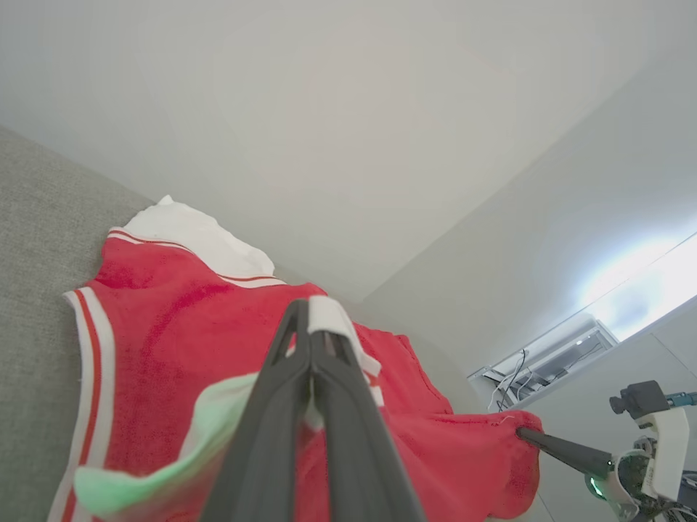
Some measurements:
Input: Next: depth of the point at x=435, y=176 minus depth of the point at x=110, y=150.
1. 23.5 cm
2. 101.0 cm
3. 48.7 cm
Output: 1.
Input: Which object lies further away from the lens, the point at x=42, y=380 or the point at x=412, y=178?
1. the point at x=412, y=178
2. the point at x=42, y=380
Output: 1.
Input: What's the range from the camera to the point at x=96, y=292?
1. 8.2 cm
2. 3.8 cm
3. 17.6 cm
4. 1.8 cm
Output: 3.
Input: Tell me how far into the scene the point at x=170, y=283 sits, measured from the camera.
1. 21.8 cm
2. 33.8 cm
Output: 1.
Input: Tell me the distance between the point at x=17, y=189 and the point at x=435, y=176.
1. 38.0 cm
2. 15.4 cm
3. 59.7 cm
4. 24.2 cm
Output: 3.
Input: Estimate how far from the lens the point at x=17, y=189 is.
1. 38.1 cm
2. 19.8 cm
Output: 2.
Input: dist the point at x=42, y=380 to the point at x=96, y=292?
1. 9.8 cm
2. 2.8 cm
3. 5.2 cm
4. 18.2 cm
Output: 3.
